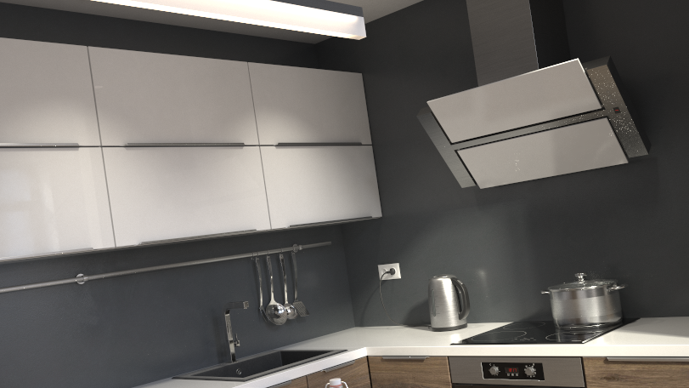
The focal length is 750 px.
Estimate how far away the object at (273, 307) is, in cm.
391.4
